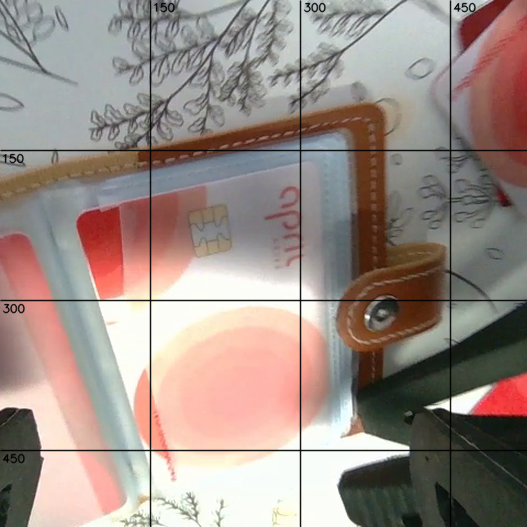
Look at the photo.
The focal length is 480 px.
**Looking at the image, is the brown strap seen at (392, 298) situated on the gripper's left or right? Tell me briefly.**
right

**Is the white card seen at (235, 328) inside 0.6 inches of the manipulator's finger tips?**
No

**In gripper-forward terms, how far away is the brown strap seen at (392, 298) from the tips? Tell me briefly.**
Approx. 1.1 inches.

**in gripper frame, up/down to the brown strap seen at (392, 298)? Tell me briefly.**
I'd say 0.6 inches up.

